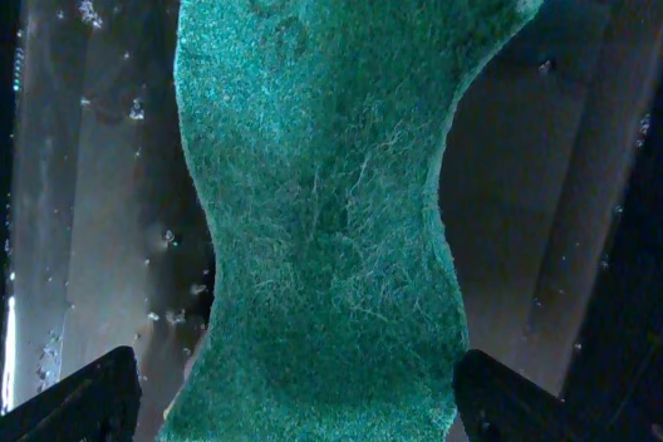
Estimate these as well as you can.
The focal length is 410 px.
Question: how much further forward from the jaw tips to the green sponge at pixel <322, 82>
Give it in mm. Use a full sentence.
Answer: Looking down the gripper's axis, the fingertips are behind the green sponge at pixel <322, 82> by 13 millimeters.

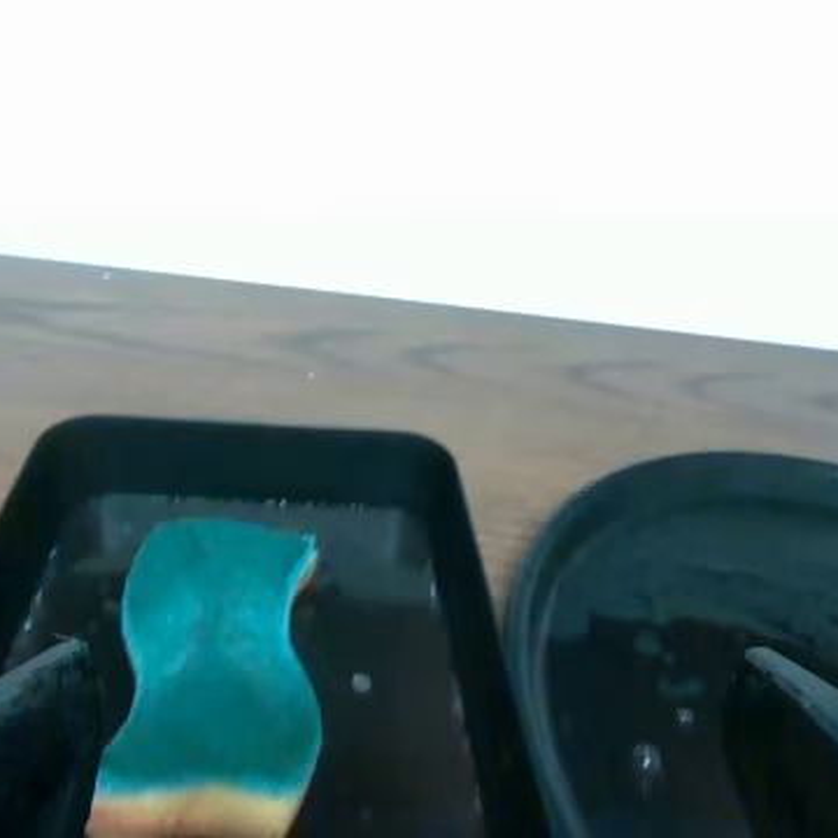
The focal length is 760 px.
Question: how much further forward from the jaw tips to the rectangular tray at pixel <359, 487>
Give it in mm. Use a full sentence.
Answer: Looking down the gripper's axis, the fingertips are behind the rectangular tray at pixel <359, 487> by 253 millimeters.

